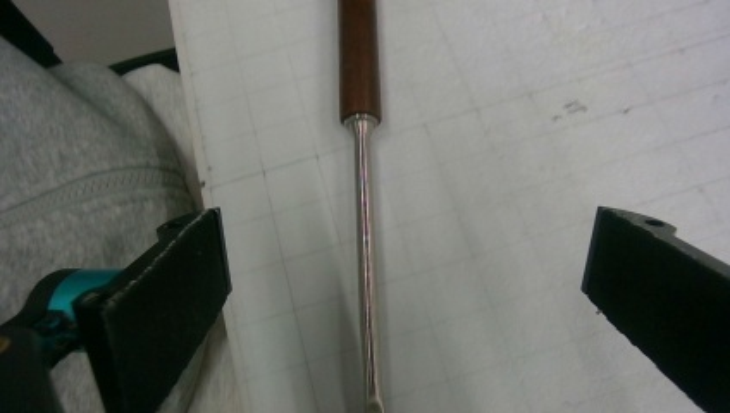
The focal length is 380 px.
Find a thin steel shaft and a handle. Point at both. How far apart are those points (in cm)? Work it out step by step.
Thin steel shaft: pixel (360, 124), depth ≈ 15.8 cm
Handle: pixel (358, 73), depth ≈ 15.9 cm
Gap across the image ≈ 2.2 cm
Depth gap = 15.9 − 15.8 = 0.1 cm
Total distance = √(gap across the image² + depth gap²) = √(2.2² + 0.1²) = 2.2 cm
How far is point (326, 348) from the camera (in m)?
0.14
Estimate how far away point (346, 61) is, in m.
0.16
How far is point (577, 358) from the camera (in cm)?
13.2
